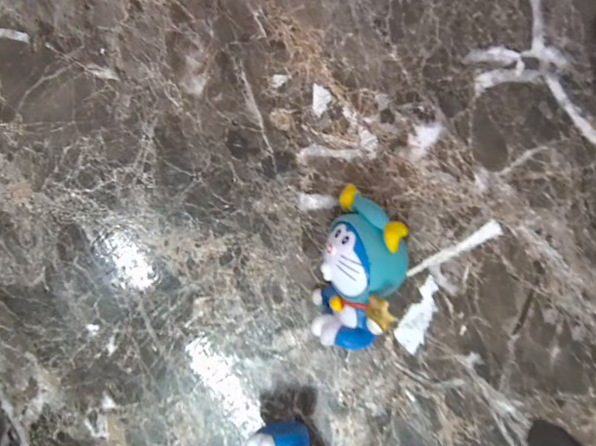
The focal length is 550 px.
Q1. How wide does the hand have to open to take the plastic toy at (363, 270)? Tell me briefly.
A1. The real-world width of the plastic toy at (363, 270) is close to 2.7 cm.

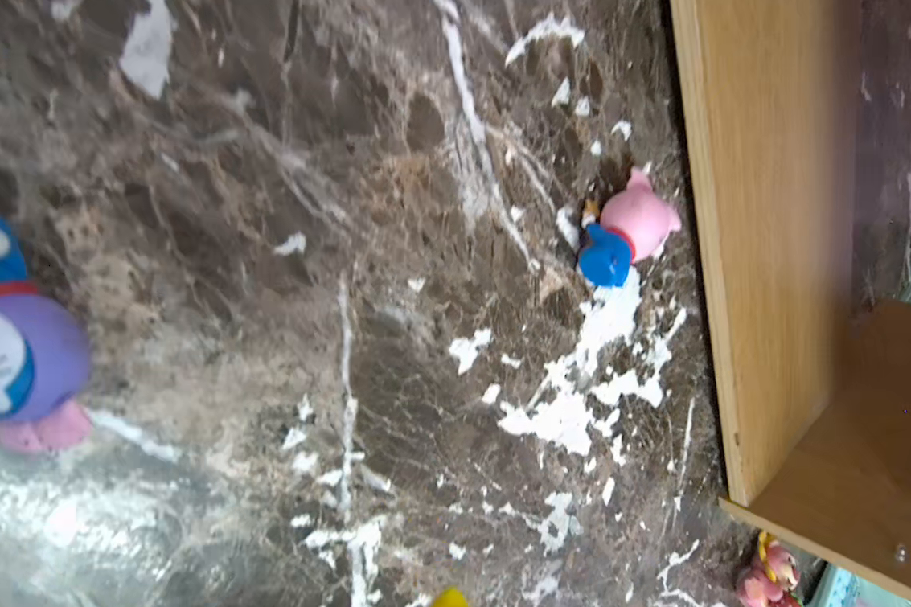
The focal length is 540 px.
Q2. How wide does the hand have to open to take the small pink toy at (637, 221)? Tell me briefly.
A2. The real-world width of the small pink toy at (637, 221) is close to 2.7 cm.

